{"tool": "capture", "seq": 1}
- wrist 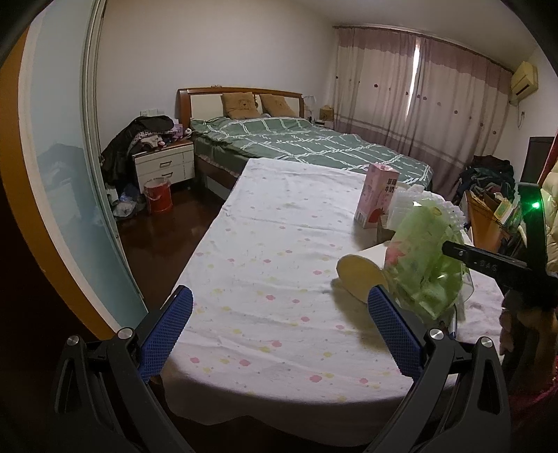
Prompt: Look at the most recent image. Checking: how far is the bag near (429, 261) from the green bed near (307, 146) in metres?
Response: about 1.654 meters

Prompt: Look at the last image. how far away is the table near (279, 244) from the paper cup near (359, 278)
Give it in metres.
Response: about 0.143 meters

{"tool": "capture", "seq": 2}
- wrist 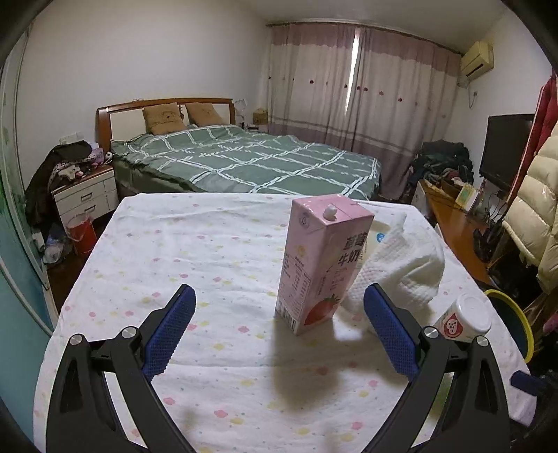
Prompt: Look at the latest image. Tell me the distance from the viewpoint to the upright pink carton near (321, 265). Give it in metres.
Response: about 0.143 meters

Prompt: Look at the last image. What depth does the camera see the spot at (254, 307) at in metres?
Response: about 0.210 meters

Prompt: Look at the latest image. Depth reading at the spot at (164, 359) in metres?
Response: about 0.065 meters

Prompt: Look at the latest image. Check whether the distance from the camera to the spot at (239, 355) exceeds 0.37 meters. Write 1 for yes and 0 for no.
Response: 0

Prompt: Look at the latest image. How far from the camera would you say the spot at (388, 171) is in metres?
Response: about 2.675 meters

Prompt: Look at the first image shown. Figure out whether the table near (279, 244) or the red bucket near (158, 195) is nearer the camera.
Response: the table

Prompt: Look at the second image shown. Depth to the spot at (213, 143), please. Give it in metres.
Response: about 1.824 meters

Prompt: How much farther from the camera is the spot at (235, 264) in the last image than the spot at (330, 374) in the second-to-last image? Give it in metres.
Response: 0.078 meters

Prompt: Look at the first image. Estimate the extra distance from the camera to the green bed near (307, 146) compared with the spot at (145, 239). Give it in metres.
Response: about 0.284 meters

